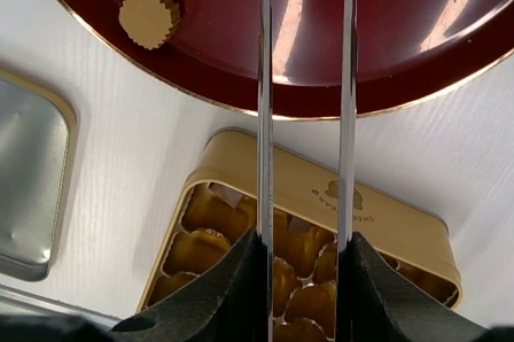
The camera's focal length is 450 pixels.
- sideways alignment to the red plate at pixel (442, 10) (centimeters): 6.9 to the right
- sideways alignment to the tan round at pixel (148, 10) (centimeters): 8.0 to the left
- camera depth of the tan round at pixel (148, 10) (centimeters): 22.5
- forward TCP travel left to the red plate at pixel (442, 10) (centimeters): 13.5
